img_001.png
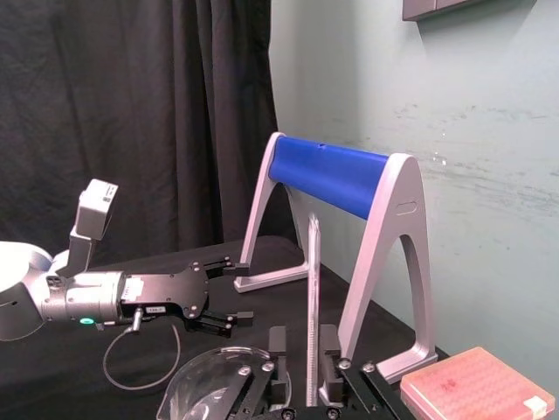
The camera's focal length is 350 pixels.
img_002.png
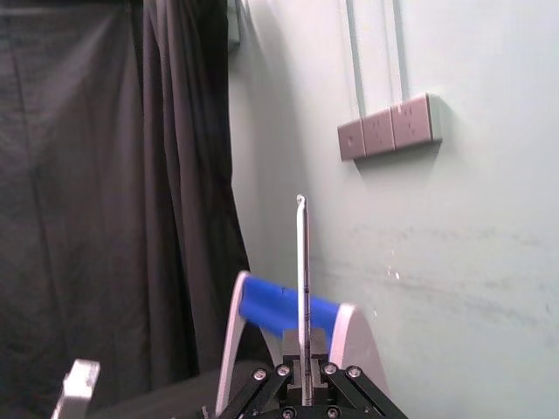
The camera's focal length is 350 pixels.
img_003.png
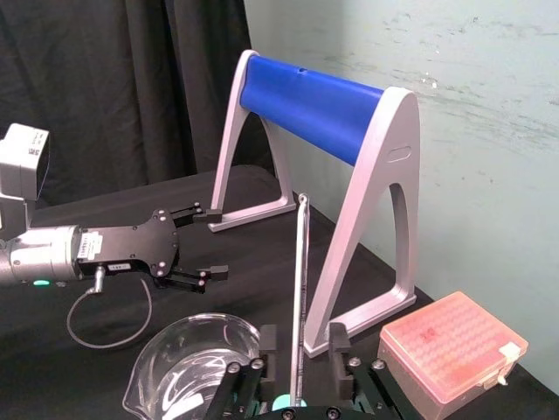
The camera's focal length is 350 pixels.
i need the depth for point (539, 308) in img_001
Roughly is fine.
About 59 centimetres
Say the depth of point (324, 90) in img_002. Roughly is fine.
About 95 centimetres
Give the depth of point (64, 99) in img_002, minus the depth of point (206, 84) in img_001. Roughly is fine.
18 centimetres
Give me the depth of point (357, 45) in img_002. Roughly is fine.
About 83 centimetres
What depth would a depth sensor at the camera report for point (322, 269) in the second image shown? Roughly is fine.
About 105 centimetres
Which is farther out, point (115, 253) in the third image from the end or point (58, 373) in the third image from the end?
Point (115, 253) in the third image from the end
